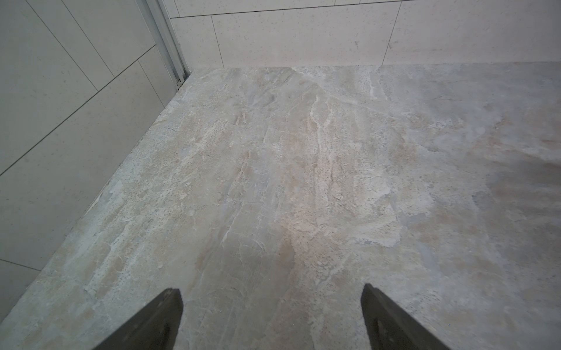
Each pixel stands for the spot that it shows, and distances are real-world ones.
point (x=44, y=256) to point (x=142, y=231) straight line:
13.8 centimetres
point (x=151, y=215) to point (x=373, y=189) straight line:
22.5 centimetres
point (x=138, y=190) to point (x=505, y=265) straight line:
33.8 centimetres
point (x=151, y=215)/point (x=505, y=265) closer to camera:
point (x=505, y=265)
depth to point (x=142, y=231):
19.2 centimetres
point (x=373, y=189) camera distance:
19.2 centimetres
point (x=138, y=190) distance to camera:
22.2 centimetres
